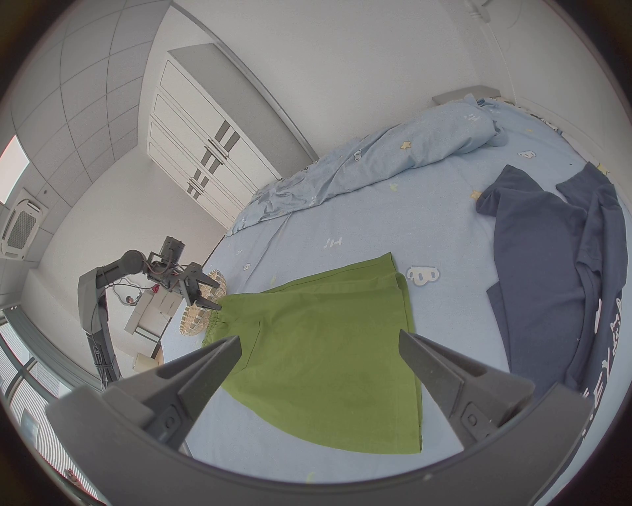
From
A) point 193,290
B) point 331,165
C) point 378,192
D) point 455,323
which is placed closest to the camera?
point 455,323

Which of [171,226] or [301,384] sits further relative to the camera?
[171,226]

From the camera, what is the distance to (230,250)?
974 mm

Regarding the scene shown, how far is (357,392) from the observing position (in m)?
0.175

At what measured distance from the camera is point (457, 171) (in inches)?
12.10

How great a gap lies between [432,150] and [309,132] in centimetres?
138.9

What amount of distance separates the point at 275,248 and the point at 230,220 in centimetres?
194.6

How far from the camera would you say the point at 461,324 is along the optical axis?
0.536ft

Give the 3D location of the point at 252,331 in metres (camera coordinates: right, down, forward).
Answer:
(-0.141, 0.175, 0.353)

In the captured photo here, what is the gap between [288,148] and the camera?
1.394m

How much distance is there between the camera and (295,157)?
1.446 m

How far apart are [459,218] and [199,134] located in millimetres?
1853

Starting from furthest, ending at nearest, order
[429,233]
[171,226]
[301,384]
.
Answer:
[171,226] → [429,233] → [301,384]

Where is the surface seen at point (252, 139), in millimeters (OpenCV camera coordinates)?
(-479, -878, 1118)

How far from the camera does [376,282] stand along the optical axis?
0.226 m

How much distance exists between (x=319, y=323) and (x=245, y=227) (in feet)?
3.166

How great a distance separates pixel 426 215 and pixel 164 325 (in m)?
4.138

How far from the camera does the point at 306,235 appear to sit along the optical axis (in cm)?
52.5

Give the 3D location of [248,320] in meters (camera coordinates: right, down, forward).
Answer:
(-0.166, 0.164, 0.389)

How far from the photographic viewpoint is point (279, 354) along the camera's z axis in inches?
10.50

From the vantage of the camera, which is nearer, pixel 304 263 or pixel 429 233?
pixel 429 233

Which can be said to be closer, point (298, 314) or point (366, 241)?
point (298, 314)

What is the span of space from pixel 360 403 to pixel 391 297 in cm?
15.4
